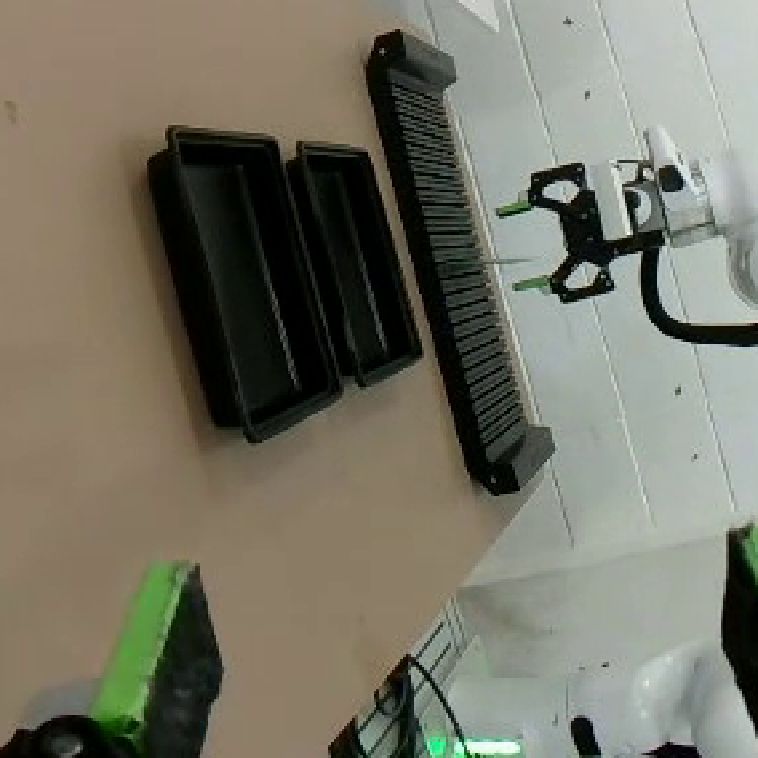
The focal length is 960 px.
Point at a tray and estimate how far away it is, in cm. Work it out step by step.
Pixel: (252, 305)
Edge pixels: (204, 131), (282, 430)
Span in pixels = sqrt((282 - 204)^2 + (430 - 131)^2) = 309 px
Real span ≈ 19.1 cm
Distance from the camera = focal length * real span / span in pixels = 960 * 19.1 / 309 = 59.3 cm
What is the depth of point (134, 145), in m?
0.54
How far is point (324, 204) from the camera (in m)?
0.77
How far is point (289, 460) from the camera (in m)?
0.62
